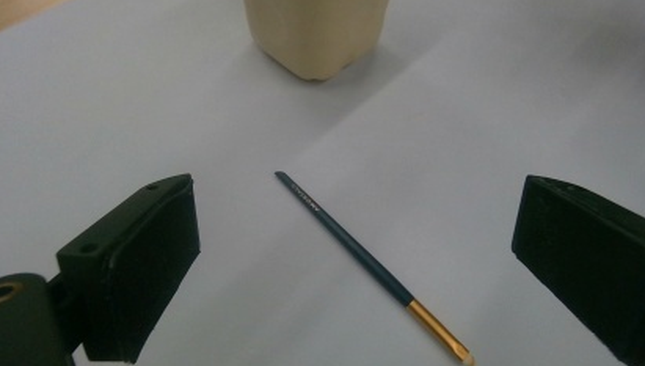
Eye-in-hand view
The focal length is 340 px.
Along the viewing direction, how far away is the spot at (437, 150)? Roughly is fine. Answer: 233 millimeters
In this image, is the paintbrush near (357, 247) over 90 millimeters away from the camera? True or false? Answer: True
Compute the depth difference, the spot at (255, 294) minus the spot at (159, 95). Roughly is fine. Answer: -64 millimeters
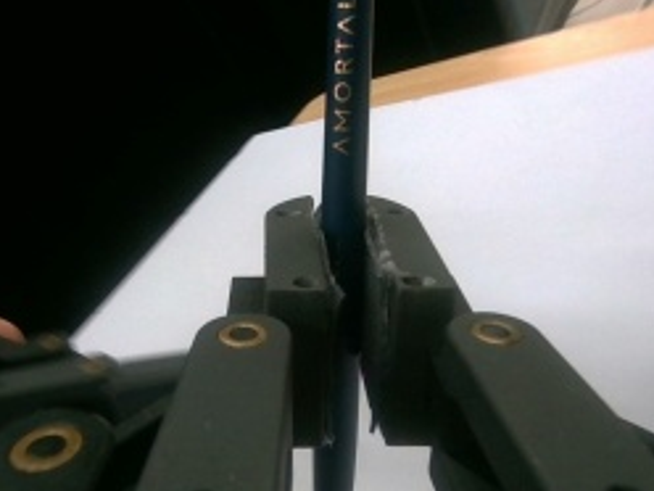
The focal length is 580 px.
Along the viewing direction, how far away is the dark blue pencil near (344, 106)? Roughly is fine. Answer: 99 millimeters
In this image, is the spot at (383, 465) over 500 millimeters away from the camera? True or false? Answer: False
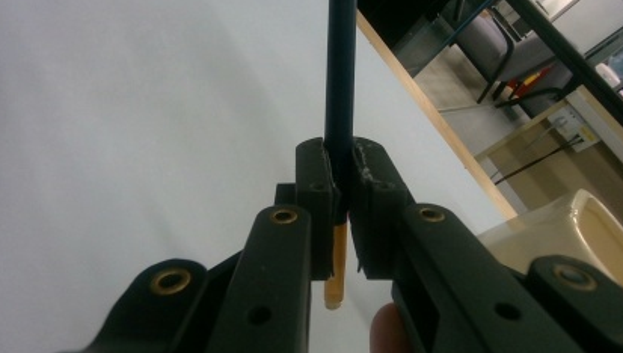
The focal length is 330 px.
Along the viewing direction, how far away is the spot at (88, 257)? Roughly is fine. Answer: 136 millimeters
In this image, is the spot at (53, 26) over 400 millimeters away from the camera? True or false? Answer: False
